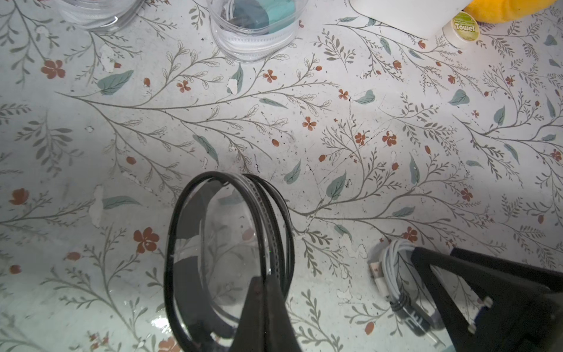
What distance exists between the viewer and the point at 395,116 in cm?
23.4

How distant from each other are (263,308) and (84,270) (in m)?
0.161

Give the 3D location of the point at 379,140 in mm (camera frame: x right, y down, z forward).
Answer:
(105, -36, 223)

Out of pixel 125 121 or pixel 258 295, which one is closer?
pixel 258 295

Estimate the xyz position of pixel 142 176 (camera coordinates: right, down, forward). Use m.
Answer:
(-0.119, 0.000, 0.161)

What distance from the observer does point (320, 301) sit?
0.177m

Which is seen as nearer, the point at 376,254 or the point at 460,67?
the point at 376,254

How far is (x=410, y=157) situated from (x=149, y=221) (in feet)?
0.870

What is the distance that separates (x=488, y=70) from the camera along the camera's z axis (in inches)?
11.14

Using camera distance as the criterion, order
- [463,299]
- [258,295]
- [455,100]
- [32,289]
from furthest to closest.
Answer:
[455,100]
[463,299]
[32,289]
[258,295]

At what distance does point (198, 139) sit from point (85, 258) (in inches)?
4.80

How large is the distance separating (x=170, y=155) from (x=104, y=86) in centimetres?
8.5

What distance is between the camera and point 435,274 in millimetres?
181

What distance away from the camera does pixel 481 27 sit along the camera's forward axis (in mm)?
297

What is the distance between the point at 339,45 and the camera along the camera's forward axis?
0.236 meters

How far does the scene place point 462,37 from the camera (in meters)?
0.269

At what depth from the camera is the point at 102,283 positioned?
14.1 centimetres

